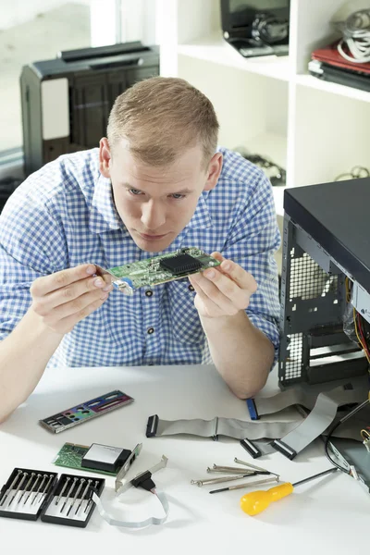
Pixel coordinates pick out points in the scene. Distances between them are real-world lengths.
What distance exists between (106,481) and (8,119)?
2081 millimetres

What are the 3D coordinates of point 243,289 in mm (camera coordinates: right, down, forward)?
(98, 21, 1350)

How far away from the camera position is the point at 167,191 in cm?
141

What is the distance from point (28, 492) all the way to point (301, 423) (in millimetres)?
459

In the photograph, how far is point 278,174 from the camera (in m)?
2.59

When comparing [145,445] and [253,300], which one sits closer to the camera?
[145,445]

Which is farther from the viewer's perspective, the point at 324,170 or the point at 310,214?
the point at 324,170

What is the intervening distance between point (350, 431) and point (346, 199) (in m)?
0.38

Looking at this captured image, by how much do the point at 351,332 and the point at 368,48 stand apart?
0.96 meters

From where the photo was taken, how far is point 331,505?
1.19m

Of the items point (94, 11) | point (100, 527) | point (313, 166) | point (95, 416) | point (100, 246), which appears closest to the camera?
point (100, 527)

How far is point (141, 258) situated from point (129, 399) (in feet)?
1.07

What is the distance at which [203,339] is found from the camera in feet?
5.70

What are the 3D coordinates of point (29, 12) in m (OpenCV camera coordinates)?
(-0.56, -0.96, 2.93)

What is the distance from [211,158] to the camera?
5.00ft

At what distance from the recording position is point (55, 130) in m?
2.70

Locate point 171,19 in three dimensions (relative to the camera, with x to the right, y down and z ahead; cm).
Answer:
(-4, -81, 255)

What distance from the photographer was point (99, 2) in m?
3.06

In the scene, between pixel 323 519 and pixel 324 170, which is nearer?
pixel 323 519

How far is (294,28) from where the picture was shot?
2.20m

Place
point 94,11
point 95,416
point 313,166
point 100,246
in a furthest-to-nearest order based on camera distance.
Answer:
1. point 94,11
2. point 313,166
3. point 100,246
4. point 95,416

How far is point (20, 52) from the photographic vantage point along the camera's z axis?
2.98m

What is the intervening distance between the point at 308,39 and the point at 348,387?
1.16m
